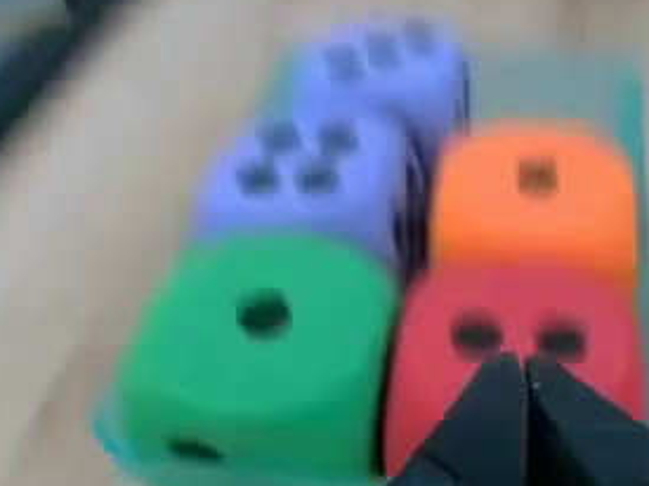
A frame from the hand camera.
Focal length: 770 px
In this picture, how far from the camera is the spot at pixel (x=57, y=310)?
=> 380 mm.
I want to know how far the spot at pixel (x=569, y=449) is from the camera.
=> 75 mm.
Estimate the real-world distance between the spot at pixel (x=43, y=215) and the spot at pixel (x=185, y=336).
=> 221 mm.
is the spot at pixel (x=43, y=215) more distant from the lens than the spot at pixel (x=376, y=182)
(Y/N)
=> Y.
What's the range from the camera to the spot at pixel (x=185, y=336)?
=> 240 mm.
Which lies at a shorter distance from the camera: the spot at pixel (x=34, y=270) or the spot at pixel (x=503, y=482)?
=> The spot at pixel (x=503, y=482).
